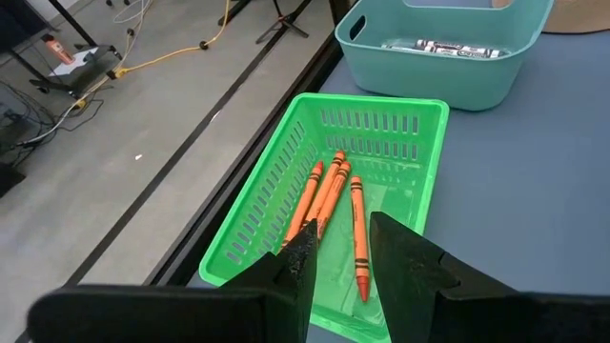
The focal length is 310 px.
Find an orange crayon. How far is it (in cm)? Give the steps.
Location: (360, 244)
Opposite edges: (355, 176), (364, 301)
Size in pixels = √((364 − 355)² + (301 − 176)²) = 125 px
Physical size ≈ 9.0 cm
Depth = focal length × physical size / size in pixels = 310 × 9.0 / 125 = 22.3 cm
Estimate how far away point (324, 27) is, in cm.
201.3
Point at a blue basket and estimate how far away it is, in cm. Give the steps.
Location: (467, 81)
Opposite edges: (345, 55), (524, 55)
Size in pixels = 524 − 345 = 179 px
Physical size ≈ 13.3 cm
Depth = focal length × physical size / size in pixels = 310 × 13.3 / 179 = 23.0 cm
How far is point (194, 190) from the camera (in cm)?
145.1
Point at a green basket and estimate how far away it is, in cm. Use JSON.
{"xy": [386, 130], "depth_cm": 22.9}
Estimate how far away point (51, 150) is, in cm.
205.3
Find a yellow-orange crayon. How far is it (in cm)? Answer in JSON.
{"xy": [334, 195], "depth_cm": 23.7}
